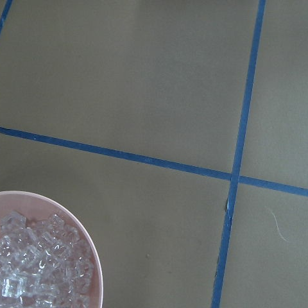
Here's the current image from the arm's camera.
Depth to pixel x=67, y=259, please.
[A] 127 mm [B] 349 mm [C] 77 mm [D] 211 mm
[B]
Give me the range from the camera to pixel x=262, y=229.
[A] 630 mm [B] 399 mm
[B]
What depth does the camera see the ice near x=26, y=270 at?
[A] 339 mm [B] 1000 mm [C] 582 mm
[A]
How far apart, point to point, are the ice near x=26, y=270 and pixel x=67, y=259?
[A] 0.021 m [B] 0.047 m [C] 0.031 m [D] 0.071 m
[B]
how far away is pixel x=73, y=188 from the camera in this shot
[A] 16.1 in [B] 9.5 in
[A]
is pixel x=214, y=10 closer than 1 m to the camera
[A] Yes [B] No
[A]
